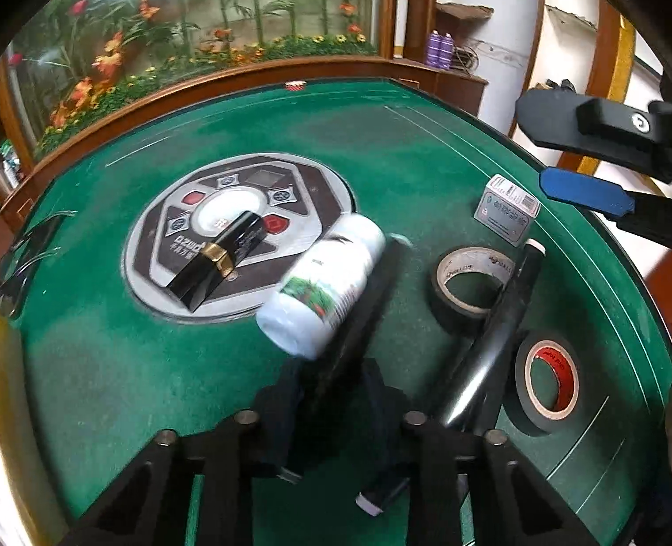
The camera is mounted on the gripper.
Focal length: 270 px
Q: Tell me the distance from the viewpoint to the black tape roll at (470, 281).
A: approx. 6.5 inches
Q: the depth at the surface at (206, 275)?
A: approx. 5.7 inches
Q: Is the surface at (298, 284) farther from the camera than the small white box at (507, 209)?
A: no
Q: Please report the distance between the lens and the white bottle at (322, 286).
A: approx. 4.5 inches
